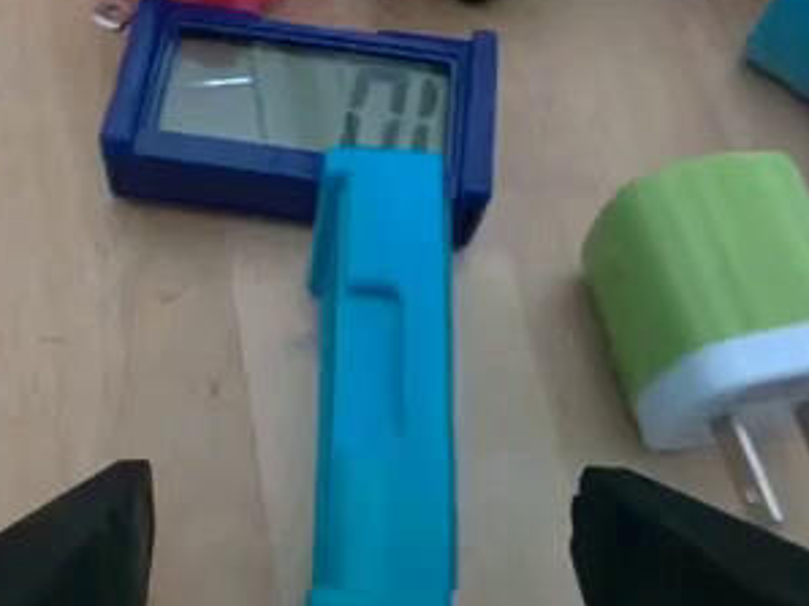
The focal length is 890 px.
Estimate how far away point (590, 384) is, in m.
0.140
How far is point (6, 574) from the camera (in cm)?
7.4
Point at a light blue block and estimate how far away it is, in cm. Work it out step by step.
Position in the image: (381, 248)
Edge pixels: (320, 402), (450, 405)
Span in the image = √((450 − 320)² + (405 − 402)²) = 130 px
True span ≈ 1.5 cm
Distance from the camera = focal length × true span / span in the image = 890 × 1.5 / 130 = 10.3 cm
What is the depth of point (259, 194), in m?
0.144
